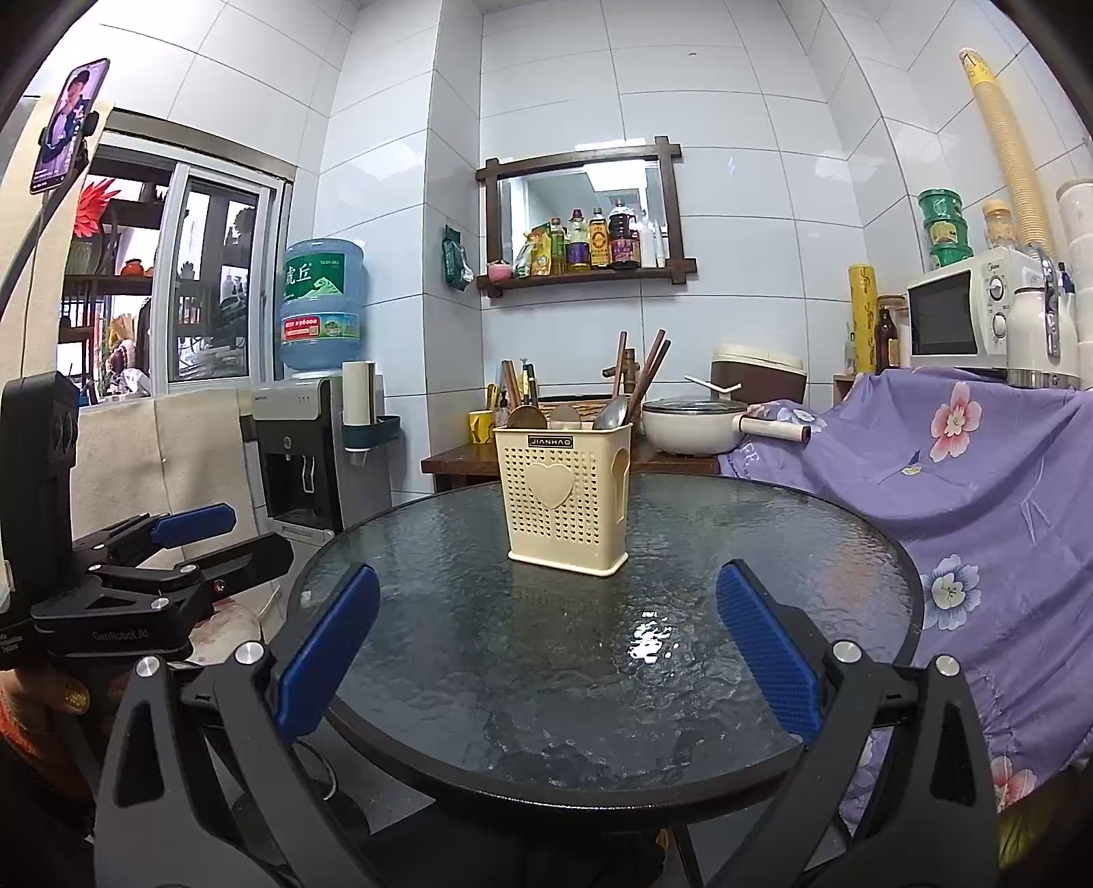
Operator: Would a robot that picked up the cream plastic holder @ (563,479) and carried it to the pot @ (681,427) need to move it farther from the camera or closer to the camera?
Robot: Farther.
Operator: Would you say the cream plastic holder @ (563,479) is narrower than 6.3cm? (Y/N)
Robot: N.
